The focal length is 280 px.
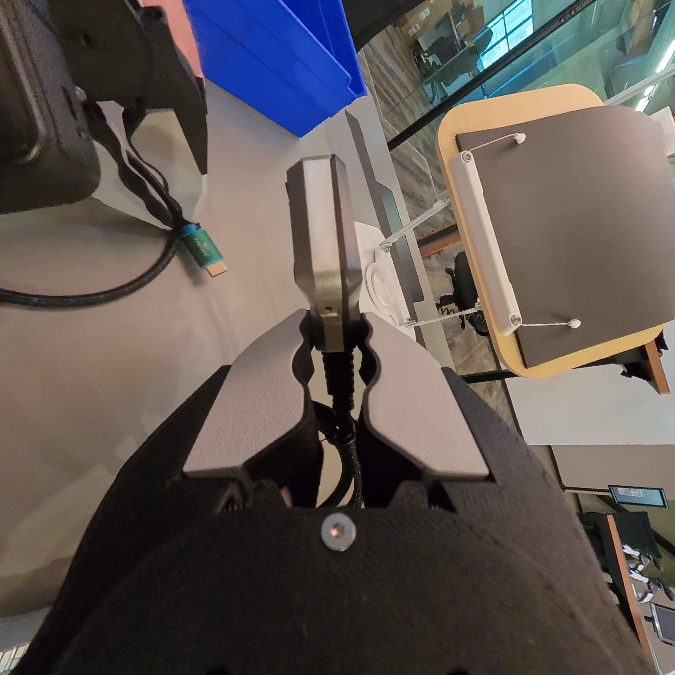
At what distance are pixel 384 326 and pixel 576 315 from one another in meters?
0.350

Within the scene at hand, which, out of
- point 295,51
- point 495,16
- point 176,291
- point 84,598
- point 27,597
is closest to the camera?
point 84,598

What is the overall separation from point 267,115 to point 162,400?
0.350 metres

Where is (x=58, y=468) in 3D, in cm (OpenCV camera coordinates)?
(-14.3, 6.7, 14.5)

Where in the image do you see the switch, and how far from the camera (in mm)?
(321, 233), 74 mm

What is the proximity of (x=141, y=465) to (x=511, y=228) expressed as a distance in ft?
1.308

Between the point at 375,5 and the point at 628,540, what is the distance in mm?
3185

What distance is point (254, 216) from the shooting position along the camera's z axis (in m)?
0.294

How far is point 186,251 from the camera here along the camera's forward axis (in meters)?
0.226

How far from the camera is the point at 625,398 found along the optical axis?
352.1cm

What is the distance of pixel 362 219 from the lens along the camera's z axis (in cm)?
48.3

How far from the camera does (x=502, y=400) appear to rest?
160.85 inches

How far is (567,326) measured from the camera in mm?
337

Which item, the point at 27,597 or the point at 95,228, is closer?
the point at 27,597

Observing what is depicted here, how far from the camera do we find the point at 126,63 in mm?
114

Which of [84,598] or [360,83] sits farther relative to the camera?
[360,83]

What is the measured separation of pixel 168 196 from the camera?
206mm

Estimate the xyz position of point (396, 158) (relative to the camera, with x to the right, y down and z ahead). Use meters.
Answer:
(0.617, -1.877, 2.967)
